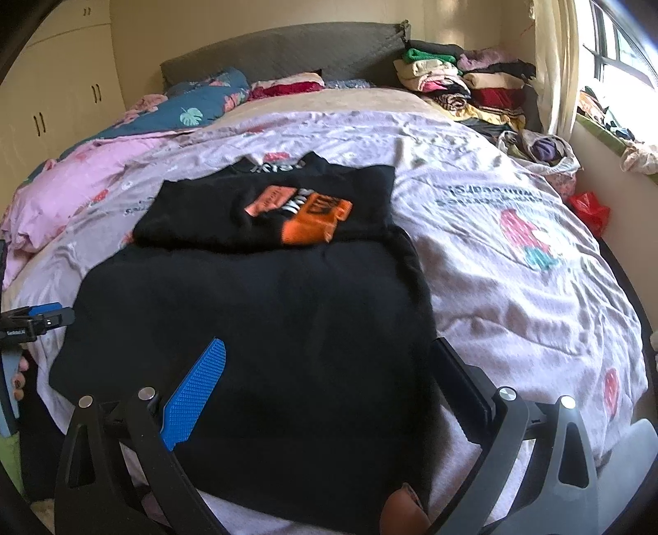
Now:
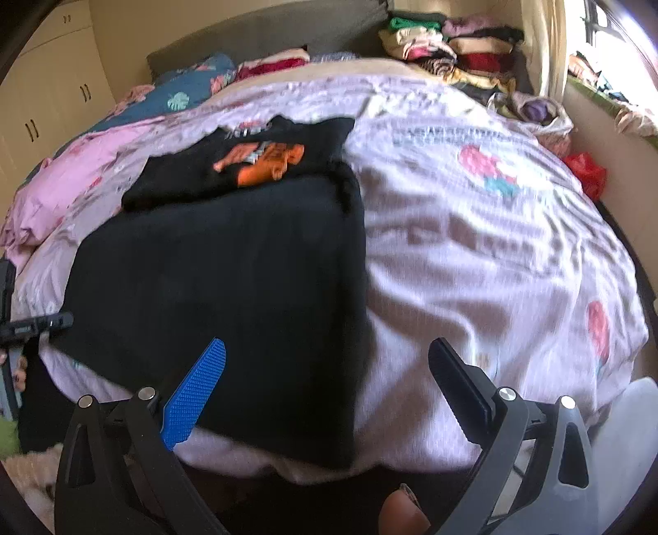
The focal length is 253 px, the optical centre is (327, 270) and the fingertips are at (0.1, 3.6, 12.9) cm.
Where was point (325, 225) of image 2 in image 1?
[397, 314]
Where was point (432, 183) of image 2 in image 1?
[486, 261]
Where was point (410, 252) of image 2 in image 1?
[475, 342]
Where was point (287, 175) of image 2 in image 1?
[336, 235]
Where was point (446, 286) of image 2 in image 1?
[503, 374]
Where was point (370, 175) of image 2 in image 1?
[428, 248]
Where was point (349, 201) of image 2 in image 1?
[416, 283]
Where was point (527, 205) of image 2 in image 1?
[559, 277]
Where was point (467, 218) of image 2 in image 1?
[522, 305]
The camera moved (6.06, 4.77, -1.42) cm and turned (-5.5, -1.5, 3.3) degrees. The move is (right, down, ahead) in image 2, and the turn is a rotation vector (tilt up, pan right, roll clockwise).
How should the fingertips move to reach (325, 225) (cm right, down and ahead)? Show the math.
In image 1: (397, 314)
Lens distortion: small
With the camera's turn undone = (397, 314) rotated by (5.5, 1.5, -3.3) degrees = (405, 285)
Disparity in x = 405 - 325 = 80 px
Pixels from centre = 405 - 327 = 78 px
Depth = (focal length * move right - pixels from centre * move ahead) / disparity = (253 * 6.06 - 78 * (-1.42)) / 80 = (1533.18 - (-110.76)) / 80 = 1643.94 / 80 = 20.5 cm
Right of the camera = (x - centre x) * depth / focal length = (325 - 327) * 20.5 / 253 = -0.2 cm
Down from the camera = (y - centre y) * depth / focal length = (225 - 270) * 20.5 / 253 = -3.6 cm
From the fingertips = (right, down, depth) - fingertips = (-0.2, -3.6, 20.5) - (0.1, 3.6, 12.9) = (-0.3, -7.2, 7.6) cm
Would closing now pinch that exact spot? no
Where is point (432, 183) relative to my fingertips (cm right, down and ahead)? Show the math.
In image 1: (486, 261)
Lens distortion: too large to triangulate
Estimated depth: about 23.8 cm
Right of the camera: about 11.1 cm
Down from the camera: about -9.1 cm
From the fingertips = (right, down, depth) - fingertips = (11.1, -9.1, 23.8) - (0.1, 3.6, 12.9) = (11.0, -12.7, 10.9) cm
Would closing now pinch that exact spot? no
